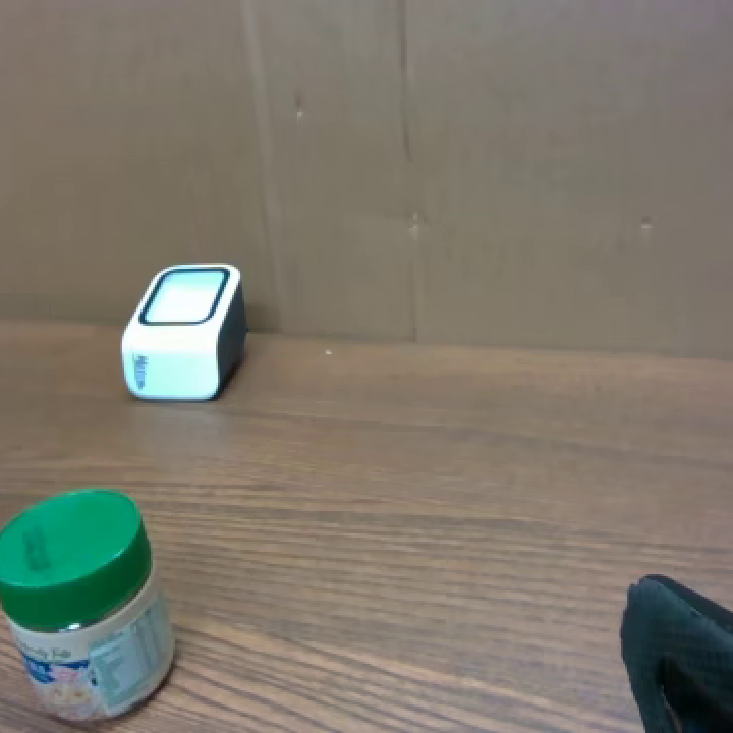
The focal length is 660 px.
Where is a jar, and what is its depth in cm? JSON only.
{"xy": [74, 569], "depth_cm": 26.5}
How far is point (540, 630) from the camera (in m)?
0.317
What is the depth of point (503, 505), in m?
0.405
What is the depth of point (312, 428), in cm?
51.6
